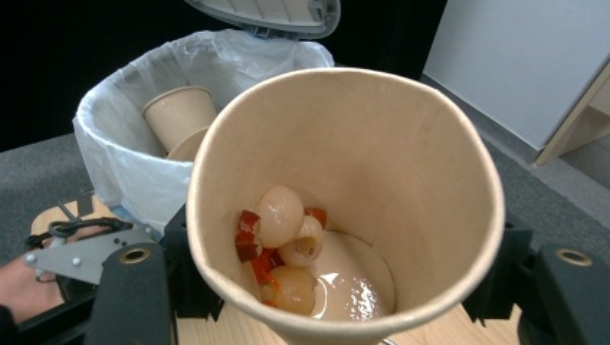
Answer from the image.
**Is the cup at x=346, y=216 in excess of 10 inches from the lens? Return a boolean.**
false

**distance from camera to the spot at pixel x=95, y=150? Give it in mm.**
Maybe 238 millimetres.

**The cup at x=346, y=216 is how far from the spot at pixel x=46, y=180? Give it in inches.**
Just about 63 inches.

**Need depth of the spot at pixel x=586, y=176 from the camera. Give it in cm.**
Looks like 136 centimetres.

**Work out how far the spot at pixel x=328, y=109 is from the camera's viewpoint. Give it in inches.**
The depth is 4 inches.

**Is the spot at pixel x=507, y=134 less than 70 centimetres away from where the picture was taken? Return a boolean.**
false

